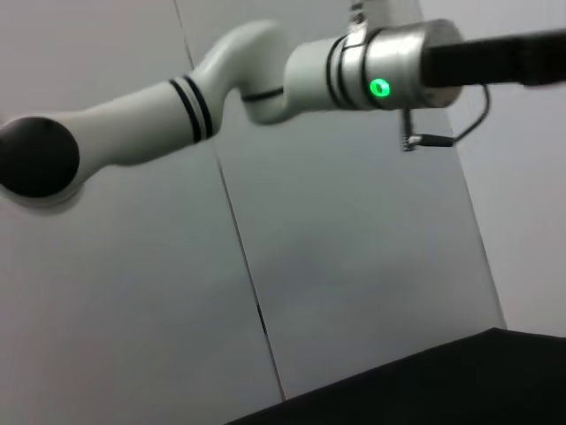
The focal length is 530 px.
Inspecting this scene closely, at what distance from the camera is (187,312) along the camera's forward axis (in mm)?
736

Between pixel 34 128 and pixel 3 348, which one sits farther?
pixel 3 348

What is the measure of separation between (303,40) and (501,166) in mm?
355

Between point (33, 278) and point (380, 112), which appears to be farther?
point (380, 112)

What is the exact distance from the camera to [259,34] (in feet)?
1.534

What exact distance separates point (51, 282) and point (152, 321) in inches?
5.38

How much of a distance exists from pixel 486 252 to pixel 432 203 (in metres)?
0.127

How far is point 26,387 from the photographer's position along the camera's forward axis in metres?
0.671

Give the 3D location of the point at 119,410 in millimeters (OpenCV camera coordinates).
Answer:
(-219, 255, 701)

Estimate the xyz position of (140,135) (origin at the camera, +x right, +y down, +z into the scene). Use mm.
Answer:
(-120, -64, 435)

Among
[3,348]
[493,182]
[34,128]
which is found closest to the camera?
[34,128]

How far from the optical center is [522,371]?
691mm

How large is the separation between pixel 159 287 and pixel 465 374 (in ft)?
1.397

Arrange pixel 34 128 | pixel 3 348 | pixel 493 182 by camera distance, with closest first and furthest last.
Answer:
pixel 34 128
pixel 3 348
pixel 493 182

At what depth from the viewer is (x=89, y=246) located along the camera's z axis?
70.6 cm

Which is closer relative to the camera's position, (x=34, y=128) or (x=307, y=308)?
(x=34, y=128)

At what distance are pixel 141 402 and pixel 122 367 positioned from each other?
5.4cm

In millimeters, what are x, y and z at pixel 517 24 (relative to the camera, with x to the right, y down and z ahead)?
(309, -256, 730)

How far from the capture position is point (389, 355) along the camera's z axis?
828mm

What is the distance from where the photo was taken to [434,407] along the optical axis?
0.636 meters

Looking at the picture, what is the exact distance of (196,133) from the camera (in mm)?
463

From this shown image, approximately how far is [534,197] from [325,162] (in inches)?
11.96

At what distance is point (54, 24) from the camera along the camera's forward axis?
2.356 feet
